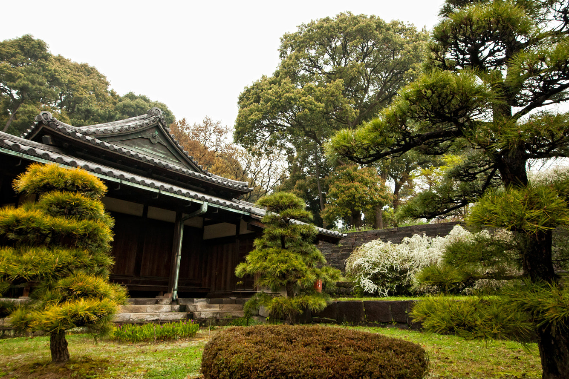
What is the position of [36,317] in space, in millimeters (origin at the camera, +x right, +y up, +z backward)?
(-2292, -1187, -3367)

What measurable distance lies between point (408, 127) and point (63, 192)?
3.70m

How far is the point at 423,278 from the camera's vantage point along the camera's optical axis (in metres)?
3.06

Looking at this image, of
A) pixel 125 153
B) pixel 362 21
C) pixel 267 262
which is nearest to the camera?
pixel 267 262

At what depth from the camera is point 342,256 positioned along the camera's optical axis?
48.1ft

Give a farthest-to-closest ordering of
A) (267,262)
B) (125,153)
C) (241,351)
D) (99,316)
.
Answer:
(125,153), (267,262), (99,316), (241,351)

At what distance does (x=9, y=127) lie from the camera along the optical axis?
24.3 m

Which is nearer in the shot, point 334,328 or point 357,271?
point 334,328

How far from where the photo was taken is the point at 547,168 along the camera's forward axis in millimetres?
3296

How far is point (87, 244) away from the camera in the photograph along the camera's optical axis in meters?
4.06

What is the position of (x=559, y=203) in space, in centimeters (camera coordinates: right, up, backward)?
(181, -10, -233)

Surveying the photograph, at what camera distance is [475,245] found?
3.04 meters

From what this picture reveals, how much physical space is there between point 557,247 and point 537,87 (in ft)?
4.85

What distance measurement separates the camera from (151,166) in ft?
32.9

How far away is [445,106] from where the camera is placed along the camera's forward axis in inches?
117

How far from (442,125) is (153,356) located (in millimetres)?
4392

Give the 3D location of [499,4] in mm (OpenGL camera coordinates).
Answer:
(1864, 1599, -3102)

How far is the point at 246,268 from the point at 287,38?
19918 millimetres

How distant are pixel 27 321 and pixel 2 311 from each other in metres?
0.45

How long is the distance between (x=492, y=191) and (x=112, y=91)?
113ft

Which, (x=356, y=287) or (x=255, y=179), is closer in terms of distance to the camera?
(x=356, y=287)

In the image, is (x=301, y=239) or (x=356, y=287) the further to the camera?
(x=356, y=287)

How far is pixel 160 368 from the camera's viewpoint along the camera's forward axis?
156 inches
